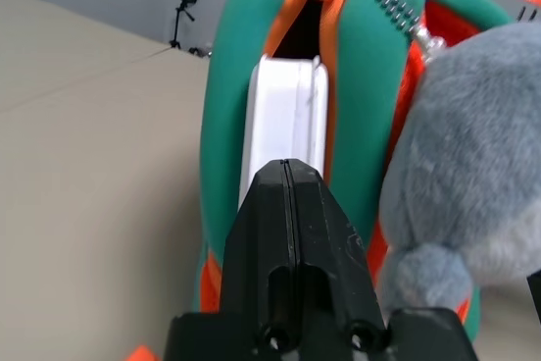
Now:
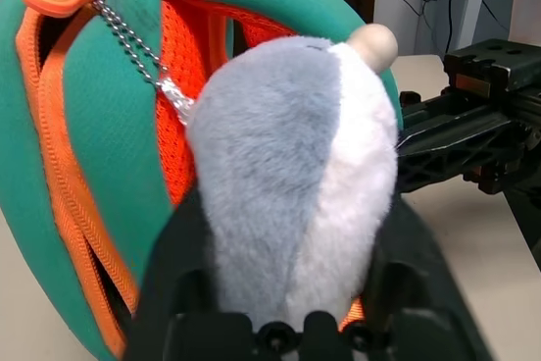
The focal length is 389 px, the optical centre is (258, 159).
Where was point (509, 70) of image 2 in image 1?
out of view
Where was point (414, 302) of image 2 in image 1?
on the gripper
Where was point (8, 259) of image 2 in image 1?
[76, 177]
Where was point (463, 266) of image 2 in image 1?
[484, 339]
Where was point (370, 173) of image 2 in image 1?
out of view
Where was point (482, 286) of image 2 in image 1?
out of view
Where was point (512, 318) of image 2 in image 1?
out of view
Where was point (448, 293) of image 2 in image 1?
on the gripper
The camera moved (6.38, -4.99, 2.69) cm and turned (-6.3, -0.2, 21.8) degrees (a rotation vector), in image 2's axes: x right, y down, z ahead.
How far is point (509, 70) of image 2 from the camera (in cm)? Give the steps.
In image 1: out of view, so can't triangulate
Depth ≈ 16.4 cm
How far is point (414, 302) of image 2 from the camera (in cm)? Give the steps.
In image 1: it moves with the camera, so can't triangulate
Depth ≈ 7.6 cm
